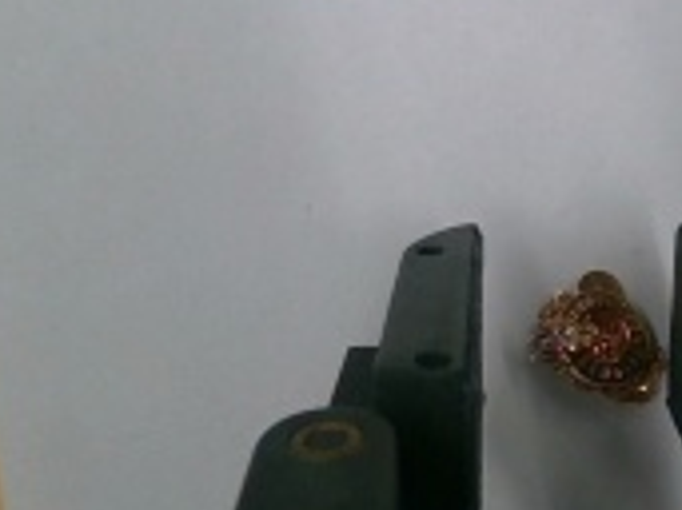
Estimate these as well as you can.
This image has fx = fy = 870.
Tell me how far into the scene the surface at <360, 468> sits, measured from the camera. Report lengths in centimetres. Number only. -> 6.7
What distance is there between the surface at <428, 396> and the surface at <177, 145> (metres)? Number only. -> 0.069
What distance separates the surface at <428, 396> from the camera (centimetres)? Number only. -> 7.2
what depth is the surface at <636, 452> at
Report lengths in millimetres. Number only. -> 109
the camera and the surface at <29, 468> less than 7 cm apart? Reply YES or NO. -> NO
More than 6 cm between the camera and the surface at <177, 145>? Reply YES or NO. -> YES
